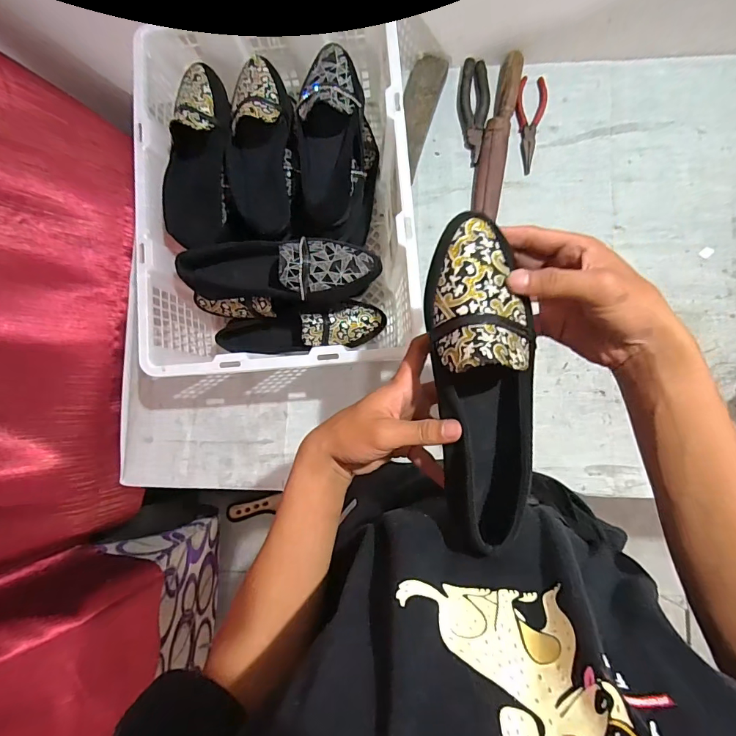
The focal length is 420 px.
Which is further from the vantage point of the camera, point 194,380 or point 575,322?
point 194,380

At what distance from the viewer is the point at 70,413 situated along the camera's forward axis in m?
0.644

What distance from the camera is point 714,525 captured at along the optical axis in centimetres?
28.9

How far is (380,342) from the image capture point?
0.653 meters

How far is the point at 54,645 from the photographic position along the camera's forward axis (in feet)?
1.967

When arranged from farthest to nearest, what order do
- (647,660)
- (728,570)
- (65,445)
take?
(65,445) → (728,570) → (647,660)

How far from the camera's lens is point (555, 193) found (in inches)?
25.74

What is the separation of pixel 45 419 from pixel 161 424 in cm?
15.7

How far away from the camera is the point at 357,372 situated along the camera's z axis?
655mm

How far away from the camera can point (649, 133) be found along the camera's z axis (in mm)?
648

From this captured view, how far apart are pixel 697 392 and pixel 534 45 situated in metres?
0.612

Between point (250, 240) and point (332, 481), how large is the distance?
36.1 centimetres

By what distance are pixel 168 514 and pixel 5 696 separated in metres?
0.543

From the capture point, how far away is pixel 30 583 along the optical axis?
29.27 inches

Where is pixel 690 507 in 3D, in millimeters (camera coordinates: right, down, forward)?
(229, 99, 298)

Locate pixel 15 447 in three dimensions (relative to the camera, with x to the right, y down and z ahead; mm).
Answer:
(-502, 113, 597)

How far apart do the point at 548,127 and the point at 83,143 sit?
2.373 ft

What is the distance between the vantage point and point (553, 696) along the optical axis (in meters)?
0.190

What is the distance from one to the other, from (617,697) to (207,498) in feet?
3.989

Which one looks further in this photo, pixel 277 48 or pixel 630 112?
pixel 630 112

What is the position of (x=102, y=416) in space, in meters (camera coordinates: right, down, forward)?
(-0.432, 0.079, 0.681)

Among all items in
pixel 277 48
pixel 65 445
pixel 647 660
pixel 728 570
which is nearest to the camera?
pixel 647 660

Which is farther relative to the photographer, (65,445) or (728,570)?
(65,445)
